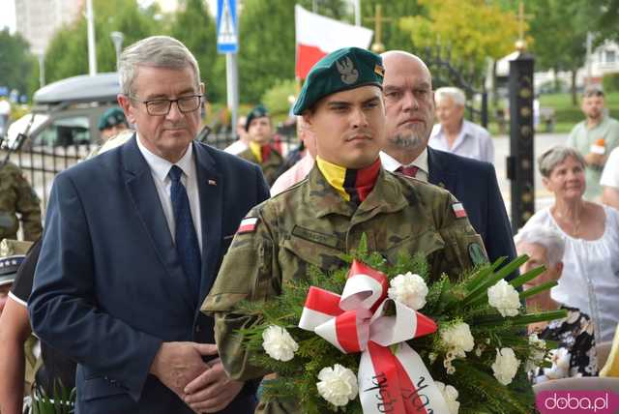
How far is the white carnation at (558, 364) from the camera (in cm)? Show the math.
Endpoints: (557, 349), (557, 379)
True span ≈ 13.2 cm
Apparent span = 379 − 349 = 30 px
Focal length ≈ 1120 px
Depth = focal length × true span / apparent span = 1120 × 13.2 / 30 = 492.8 cm
